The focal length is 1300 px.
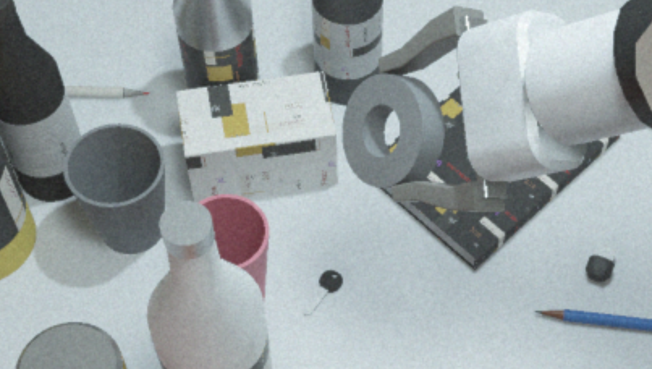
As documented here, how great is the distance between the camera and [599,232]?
1.105 meters

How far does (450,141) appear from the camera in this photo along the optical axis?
113.3cm

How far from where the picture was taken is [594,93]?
0.650 metres

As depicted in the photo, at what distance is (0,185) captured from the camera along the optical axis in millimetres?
1015

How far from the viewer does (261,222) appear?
100.0 centimetres
